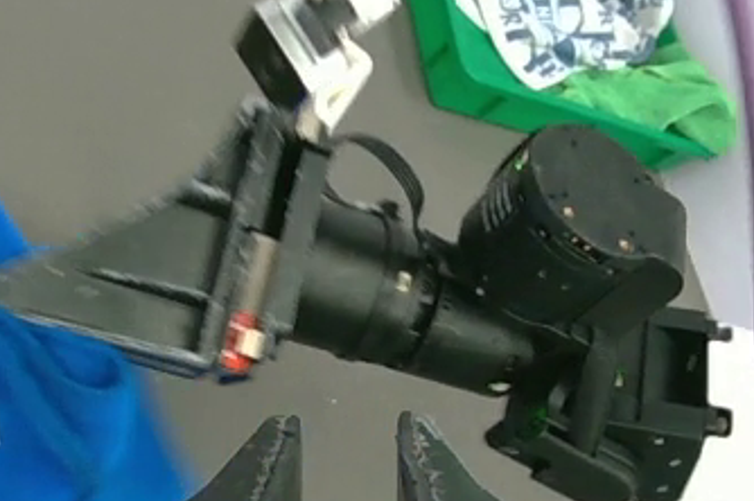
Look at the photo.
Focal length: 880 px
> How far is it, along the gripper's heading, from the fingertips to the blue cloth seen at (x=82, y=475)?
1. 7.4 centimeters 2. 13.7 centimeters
1
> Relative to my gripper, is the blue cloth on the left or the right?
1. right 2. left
2
